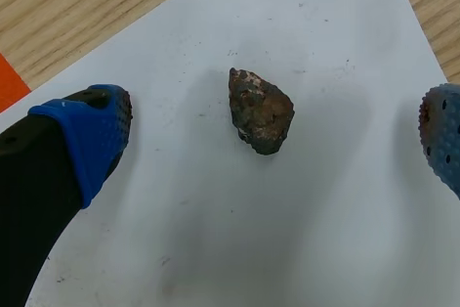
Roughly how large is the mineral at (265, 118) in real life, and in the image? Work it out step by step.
True span ≈ 2.2 cm
Edges: (229, 97), (287, 132)
Span in pixels = √((287 - 229)² + (132 - 97)²) = 68 px
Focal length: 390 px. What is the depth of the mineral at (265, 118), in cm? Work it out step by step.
Depth = focal length · true span / span in pixels = 390 · 2.2 / 68 = 12.6 cm
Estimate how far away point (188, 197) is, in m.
0.134
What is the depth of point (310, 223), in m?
0.141
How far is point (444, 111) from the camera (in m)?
0.100
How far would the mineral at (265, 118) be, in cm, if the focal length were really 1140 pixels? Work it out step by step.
Depth = focal length · true span / span in pixels = 1140 · 2.2 / 68 = 36.9 cm
